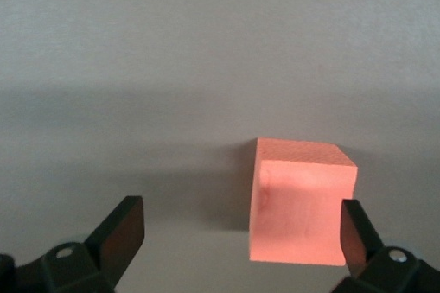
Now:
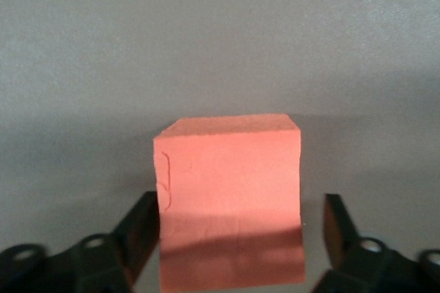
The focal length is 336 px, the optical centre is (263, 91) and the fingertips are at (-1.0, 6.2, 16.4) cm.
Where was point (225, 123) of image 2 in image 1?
[296, 148]
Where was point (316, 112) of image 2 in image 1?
[358, 146]
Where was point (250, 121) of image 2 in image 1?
[313, 149]
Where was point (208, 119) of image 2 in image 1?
[281, 142]
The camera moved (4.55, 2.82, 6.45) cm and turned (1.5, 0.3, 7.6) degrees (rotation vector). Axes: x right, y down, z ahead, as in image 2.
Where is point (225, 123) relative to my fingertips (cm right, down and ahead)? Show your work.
Match in image 1: (296, 148)
Lens distortion: small
Corrected for the turn = (296, 148) rotated by (-1.5, -0.3, -7.6) degrees = (302, 152)
Disparity in x = 302 - 225 = 77 px
Pixels from centre = 302 - 263 = 39 px
Depth = (focal length * move right - pixels from centre * move ahead) / disparity = (336 * 4.55 - 39 * 6.45) / 77 = (1528.8 - 251.55) / 77 = 1277.25 / 77 = 16.6 cm
Right of the camera = (x - centre x) * depth / focal length = (225 - 263) * 16.6 / 336 = -1.9 cm
Down from the camera = (y - centre y) * depth / focal length = (123 - 91) * 16.6 / 336 = 1.6 cm
Offset = (right, down, depth) - fingertips = (-1.9, 1.6, 16.6) - (-1.0, 6.2, 16.4) = (-0.9, -4.6, 0.2) cm
Between the fingers? no
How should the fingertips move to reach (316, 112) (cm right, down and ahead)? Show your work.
Match in image 1: (358, 146)
Lens distortion: small
Corrected for the turn = (358, 146) rotated by (-1.5, -0.3, -7.6) degrees = (364, 142)
Disparity in x = 364 - 316 = 48 px
Pixels from centre = 364 - 263 = 101 px
Depth = (focal length * move right - pixels from centre * move ahead) / disparity = (336 * 4.55 - 101 * 6.45) / 48 = (1528.8 - 651.45) / 48 = 877.35 / 48 = 18.3 cm
Right of the camera = (x - centre x) * depth / focal length = (316 - 263) * 18.3 / 336 = 2.9 cm
Down from the camera = (y - centre y) * depth / focal length = (112 - 91) * 18.3 / 336 = 1.1 cm
Offset = (right, down, depth) - fingertips = (2.9, 1.1, 18.3) - (-1.0, 6.2, 16.4) = (3.9, -5.1, 1.9) cm
Between the fingers? no
